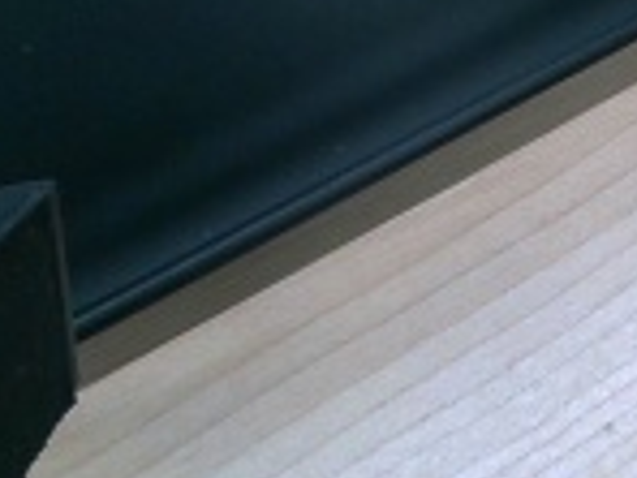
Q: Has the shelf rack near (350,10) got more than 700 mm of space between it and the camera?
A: No.
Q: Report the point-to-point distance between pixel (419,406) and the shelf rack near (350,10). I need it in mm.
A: 125 mm.
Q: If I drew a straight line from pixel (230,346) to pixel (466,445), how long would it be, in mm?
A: 60 mm.
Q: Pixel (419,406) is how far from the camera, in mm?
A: 216 mm.
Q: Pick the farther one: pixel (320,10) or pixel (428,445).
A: Pixel (320,10).
